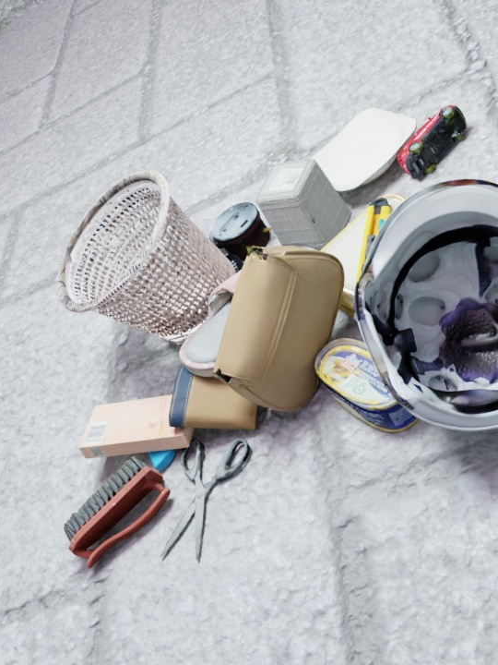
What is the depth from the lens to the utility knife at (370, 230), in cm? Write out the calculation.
Edges: (391, 205), (357, 278)
Real size across the view ≈ 10.2 cm
Size in the image = √((391 − 357)² + (278 − 205)²) = 81 px
Focal length ≈ 850 px
Distance = focal length × real size / size in the image = 850 × 10.2 / 81 = 107.0 cm
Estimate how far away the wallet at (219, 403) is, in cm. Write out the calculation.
Edges: (169, 409), (258, 409)
Real size across the view ≈ 11.5 cm
Size in the image = 258 − 169 = 89 px
Distance = focal length × real size / size in the image = 850 × 11.5 / 89 = 109.8 cm
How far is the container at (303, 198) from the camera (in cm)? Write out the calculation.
Edges: (271, 167), (327, 243)
Real size across the view ≈ 13.8 cm
Size in the image = √((327 − 271)² + (243 − 167)²) = 94 px
Distance = focal length × real size / size in the image = 850 × 13.8 / 94 = 124.8 cm
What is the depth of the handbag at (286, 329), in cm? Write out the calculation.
Edges: (303, 247), (258, 406)
Real size across the view ≈ 20.4 cm
Size in the image = √((303 − 258)² + (406 − 247)²) = 165 px
Distance = focal length × real size / size in the image = 850 × 20.4 / 165 = 105.1 cm
